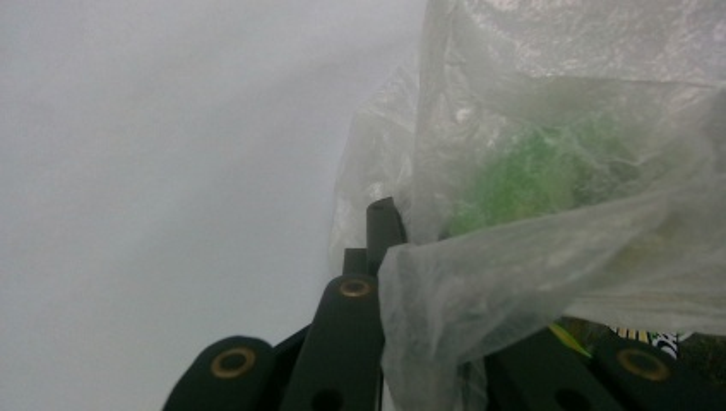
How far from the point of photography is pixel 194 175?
0.152 m

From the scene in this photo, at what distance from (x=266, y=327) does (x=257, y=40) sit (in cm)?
12.9

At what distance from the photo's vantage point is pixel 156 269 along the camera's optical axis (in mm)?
140

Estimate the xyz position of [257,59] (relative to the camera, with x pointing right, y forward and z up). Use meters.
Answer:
(-0.049, 0.171, 0.068)

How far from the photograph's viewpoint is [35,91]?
15.4 cm

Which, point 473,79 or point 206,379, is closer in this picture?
point 206,379

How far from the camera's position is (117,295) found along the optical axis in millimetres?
136

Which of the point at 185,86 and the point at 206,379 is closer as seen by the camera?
the point at 206,379

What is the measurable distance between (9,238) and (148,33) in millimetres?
102

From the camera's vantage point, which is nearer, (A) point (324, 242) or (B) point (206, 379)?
(B) point (206, 379)

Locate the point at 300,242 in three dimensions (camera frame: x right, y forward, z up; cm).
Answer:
(-2.5, 14.8, -1.5)

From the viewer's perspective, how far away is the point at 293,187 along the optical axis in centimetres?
15.5

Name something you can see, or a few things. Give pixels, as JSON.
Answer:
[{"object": "bag", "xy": [514, 257]}, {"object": "blurred green mass", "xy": [529, 172]}]

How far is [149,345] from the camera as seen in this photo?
133 mm

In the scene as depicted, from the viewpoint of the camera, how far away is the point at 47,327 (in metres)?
0.131

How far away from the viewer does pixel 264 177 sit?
0.155 m

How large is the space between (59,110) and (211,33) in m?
0.071

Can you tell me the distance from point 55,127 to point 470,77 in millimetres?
175
